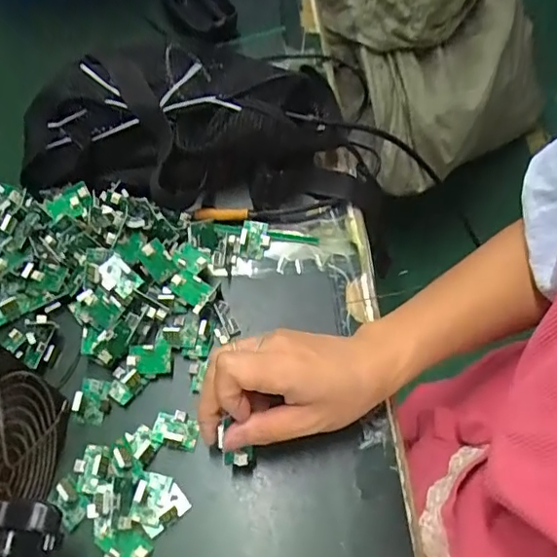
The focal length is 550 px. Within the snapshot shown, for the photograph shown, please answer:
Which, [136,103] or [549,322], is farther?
[136,103]

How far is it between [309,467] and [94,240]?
0.229 meters

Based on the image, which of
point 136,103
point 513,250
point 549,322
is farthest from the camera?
point 136,103

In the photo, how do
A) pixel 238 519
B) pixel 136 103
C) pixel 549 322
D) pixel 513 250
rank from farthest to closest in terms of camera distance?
pixel 136 103 → pixel 513 250 → pixel 238 519 → pixel 549 322

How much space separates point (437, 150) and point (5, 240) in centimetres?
72.6

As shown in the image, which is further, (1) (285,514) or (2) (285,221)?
(2) (285,221)

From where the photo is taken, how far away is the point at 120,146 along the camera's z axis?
1.481 ft

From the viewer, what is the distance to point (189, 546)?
341 millimetres

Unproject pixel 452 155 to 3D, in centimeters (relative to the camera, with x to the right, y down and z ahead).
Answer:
(31.3, -22.2, 98.2)

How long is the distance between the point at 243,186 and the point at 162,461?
0.730 ft

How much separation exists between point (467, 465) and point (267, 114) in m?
0.297

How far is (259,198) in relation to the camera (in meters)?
0.455

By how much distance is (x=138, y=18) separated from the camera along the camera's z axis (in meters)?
0.469

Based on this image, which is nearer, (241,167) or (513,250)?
(513,250)

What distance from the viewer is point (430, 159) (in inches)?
36.94

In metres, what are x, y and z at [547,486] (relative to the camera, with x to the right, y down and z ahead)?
(0.137, 0.106, 0.278)

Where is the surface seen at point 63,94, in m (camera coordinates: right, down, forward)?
(-0.174, -0.148, 0.441)

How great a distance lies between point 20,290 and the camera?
42.6cm

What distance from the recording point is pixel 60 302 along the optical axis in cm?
41.6

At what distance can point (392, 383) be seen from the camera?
1.144 ft

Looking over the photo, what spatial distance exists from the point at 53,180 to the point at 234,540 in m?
0.317

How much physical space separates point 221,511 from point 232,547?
0.88 inches

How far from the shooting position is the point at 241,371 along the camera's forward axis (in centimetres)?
31.3
